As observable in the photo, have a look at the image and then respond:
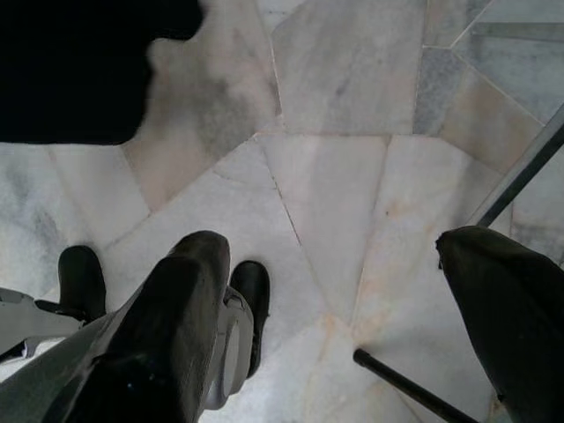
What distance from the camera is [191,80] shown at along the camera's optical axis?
0.616 m

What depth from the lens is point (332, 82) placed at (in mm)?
623

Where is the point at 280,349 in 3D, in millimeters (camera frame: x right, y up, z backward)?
(-1, -252, -625)

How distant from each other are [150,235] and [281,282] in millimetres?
244

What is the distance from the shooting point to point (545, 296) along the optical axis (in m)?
0.064

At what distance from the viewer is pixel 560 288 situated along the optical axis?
65 millimetres

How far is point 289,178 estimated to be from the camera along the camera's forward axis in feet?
2.049

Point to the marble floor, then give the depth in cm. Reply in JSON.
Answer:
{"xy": [335, 175], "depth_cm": 62.5}

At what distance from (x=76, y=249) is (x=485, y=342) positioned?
667mm

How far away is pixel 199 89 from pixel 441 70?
0.426 meters

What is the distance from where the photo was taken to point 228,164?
0.623 meters

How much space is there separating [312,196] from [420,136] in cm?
21.9

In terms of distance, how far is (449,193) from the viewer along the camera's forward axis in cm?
62.9

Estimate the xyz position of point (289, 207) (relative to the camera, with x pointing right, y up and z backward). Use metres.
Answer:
(0.015, -0.002, -0.625)

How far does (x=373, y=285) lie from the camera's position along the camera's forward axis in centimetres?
62.6
